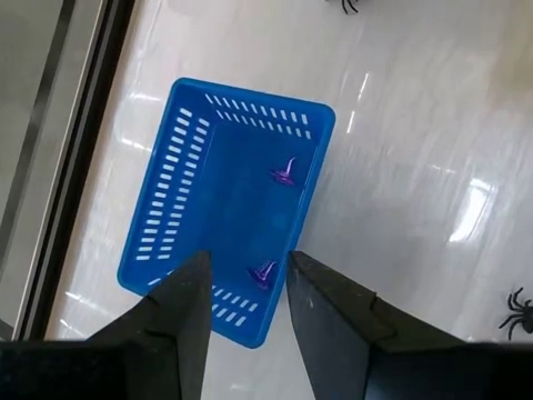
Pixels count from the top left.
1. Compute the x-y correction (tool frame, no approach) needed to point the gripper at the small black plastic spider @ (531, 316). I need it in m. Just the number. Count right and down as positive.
[0.176, 0.080]
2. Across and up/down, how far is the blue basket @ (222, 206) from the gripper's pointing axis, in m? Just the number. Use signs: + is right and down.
[-0.007, 0.045]
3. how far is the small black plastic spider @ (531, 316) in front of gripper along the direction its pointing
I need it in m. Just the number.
0.081
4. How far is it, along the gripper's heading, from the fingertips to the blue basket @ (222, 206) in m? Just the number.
0.176
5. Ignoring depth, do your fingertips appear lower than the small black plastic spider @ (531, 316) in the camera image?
no
